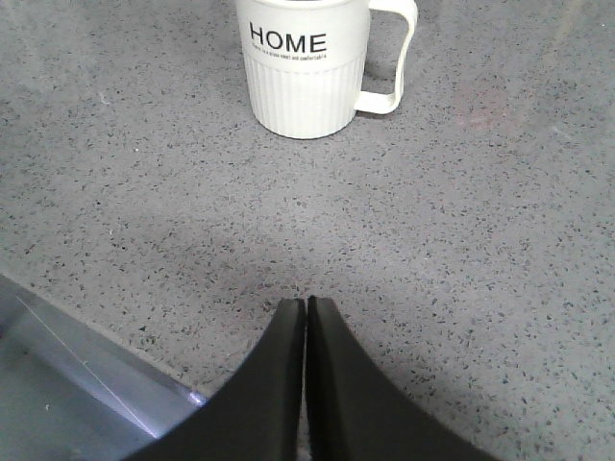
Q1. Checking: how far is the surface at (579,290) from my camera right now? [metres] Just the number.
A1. 0.247

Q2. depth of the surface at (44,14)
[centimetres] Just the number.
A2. 41.1

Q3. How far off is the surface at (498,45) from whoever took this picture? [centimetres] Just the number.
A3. 38.6

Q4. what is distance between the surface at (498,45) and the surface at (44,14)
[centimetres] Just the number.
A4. 38.3

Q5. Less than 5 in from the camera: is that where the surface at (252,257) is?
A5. Nope

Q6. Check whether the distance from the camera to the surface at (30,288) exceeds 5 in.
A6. Yep

